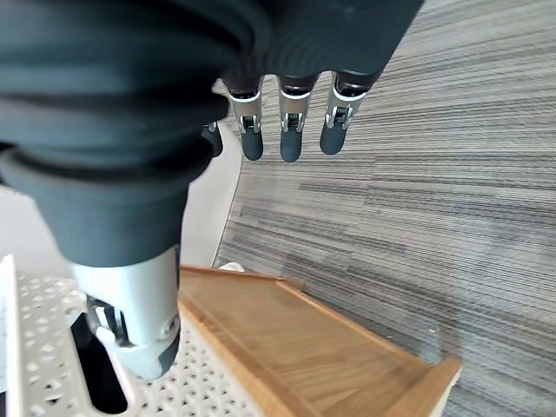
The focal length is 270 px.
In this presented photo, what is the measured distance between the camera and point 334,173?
0.658 m

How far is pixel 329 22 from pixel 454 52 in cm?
65.3

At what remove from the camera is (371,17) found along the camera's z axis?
0.223ft

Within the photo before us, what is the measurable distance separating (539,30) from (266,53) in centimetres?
66.8

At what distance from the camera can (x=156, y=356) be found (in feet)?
0.270

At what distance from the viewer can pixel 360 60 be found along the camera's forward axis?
0.085 metres

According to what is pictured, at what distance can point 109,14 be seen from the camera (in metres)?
0.041

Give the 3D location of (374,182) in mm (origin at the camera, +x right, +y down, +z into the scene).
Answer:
(233, -82, 583)

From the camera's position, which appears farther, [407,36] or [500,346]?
[407,36]

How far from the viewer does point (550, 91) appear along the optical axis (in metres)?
0.430

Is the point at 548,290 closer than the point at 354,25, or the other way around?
the point at 354,25

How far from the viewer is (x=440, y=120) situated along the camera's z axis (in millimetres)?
527

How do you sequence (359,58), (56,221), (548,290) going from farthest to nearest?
(548,290), (359,58), (56,221)

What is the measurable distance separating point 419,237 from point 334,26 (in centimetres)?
51.5

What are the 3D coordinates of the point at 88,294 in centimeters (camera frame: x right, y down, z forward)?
(-4.7, 1.9, 7.3)

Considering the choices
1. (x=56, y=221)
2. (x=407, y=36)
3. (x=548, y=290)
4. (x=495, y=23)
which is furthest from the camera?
(x=407, y=36)

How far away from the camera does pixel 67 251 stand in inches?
2.58

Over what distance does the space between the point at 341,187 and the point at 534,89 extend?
1.167 ft

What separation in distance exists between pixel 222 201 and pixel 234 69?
84.5cm

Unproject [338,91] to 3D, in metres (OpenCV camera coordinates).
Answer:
(0.036, -0.064, 0.135)

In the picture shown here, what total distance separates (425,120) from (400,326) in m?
0.399

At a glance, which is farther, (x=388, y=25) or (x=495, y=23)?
(x=495, y=23)

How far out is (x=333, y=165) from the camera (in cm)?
66.6
